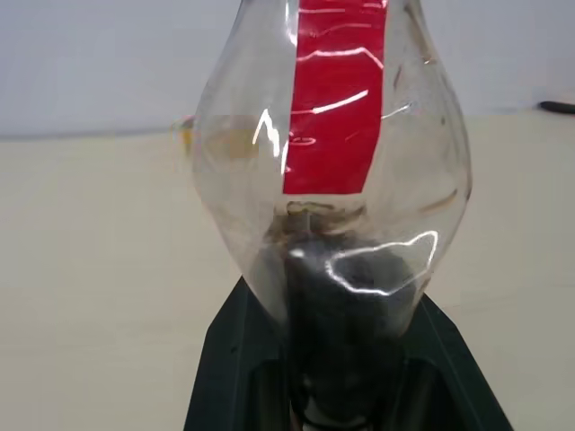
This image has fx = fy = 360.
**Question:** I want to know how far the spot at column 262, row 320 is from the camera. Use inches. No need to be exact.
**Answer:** Roughly 3 inches.

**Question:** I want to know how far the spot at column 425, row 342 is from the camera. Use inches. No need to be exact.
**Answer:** Roughly 3 inches.

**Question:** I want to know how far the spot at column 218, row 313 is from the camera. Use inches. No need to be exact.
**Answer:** Roughly 3 inches.

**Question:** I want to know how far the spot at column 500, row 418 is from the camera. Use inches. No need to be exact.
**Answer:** Roughly 2 inches.

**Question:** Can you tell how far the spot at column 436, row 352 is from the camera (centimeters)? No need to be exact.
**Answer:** That's 7 centimeters.

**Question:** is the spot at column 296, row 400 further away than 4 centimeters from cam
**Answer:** yes

